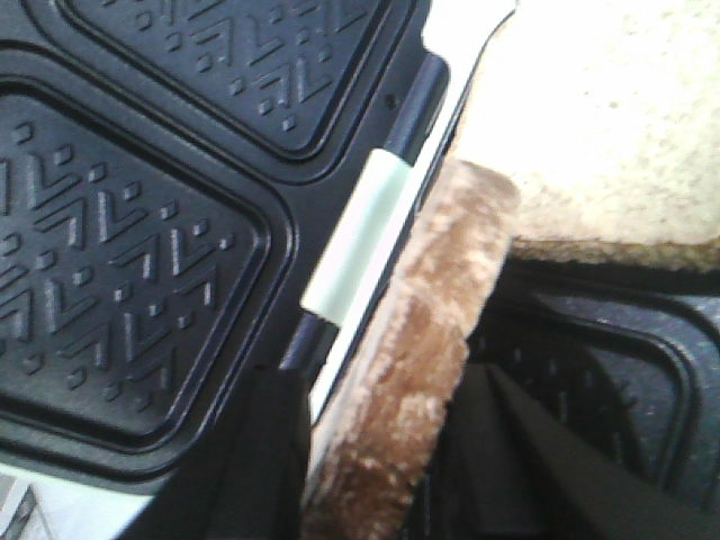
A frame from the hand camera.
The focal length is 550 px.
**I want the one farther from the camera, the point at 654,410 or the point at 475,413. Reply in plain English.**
Farther: the point at 654,410

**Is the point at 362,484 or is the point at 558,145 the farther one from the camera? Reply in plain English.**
My answer is the point at 558,145.

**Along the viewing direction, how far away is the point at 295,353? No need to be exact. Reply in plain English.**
Somewhere near 9 inches.

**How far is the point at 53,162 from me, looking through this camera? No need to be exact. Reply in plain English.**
7 inches, roughly.

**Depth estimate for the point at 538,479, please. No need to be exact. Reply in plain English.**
Close to 3 inches.

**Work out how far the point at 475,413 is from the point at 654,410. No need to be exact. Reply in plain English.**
Estimated: 3 inches.

